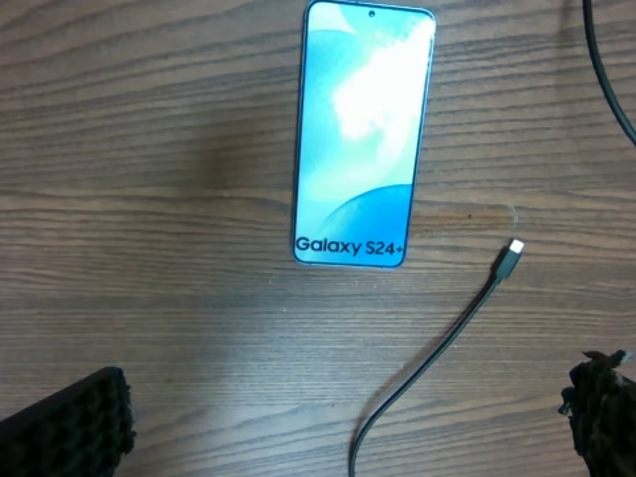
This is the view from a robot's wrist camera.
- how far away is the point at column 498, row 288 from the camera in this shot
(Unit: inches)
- 11.9 in.
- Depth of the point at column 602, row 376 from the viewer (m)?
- Roughly 0.084 m from the viewpoint.
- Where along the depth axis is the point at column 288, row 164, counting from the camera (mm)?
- Its depth is about 274 mm.
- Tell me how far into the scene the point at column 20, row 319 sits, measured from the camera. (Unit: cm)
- 29.8 cm.
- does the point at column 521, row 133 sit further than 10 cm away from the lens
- Yep
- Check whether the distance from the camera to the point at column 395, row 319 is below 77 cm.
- Yep
